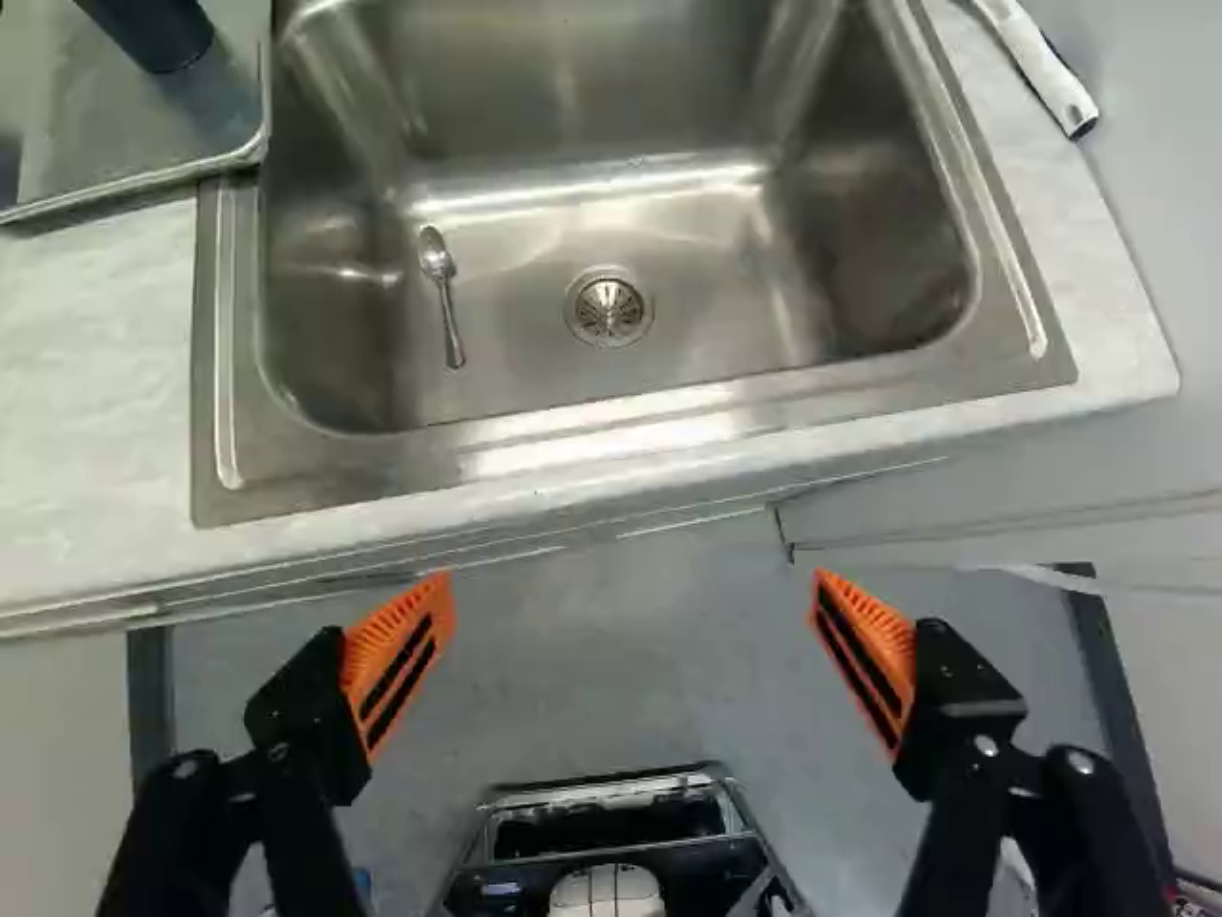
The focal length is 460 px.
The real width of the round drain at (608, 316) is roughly 104 mm.
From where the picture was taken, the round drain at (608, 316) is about 564 mm away.
